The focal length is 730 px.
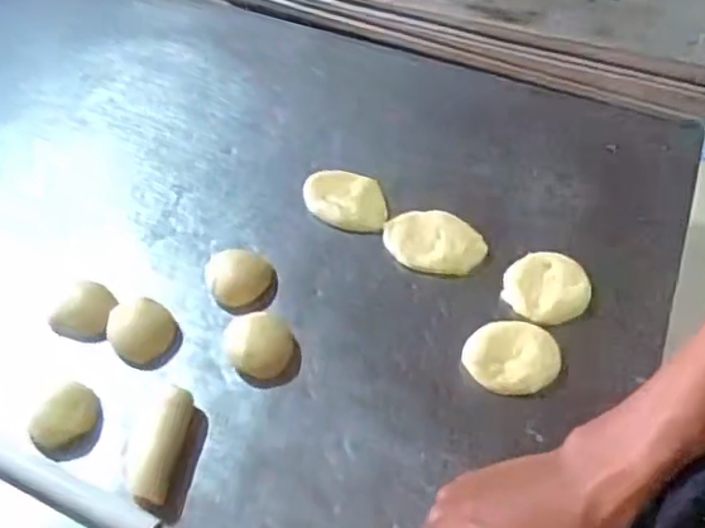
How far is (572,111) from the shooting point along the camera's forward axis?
802mm

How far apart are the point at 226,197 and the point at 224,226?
0.039m

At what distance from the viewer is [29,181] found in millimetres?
738

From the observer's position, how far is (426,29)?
0.839m

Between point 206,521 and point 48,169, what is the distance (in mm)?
413

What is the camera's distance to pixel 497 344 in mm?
605

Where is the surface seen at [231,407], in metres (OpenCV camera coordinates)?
(-0.097, 0.115, 0.583)

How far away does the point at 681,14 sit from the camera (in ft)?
2.844

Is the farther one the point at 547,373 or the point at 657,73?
the point at 657,73

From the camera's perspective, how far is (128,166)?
0.749m

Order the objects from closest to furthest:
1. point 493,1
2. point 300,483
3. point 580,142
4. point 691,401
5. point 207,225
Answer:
1. point 691,401
2. point 300,483
3. point 207,225
4. point 580,142
5. point 493,1

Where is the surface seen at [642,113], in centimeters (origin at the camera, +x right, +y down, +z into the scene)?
(31.4, -16.4, 78.7)

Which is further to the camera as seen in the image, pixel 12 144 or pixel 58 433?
pixel 12 144

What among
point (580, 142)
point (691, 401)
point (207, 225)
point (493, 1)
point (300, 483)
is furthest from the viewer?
point (493, 1)

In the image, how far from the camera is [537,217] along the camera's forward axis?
28.13 inches

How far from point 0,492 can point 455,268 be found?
0.412 meters

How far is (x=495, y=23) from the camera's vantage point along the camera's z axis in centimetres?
82.9

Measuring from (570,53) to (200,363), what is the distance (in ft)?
1.688

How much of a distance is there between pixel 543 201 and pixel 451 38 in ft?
0.782

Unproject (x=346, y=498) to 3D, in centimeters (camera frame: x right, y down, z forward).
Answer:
(-0.4, 17.3, 53.7)

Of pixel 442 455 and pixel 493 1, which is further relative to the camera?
pixel 493 1

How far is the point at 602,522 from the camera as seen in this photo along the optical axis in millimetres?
390

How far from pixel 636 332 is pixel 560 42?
13.54 inches
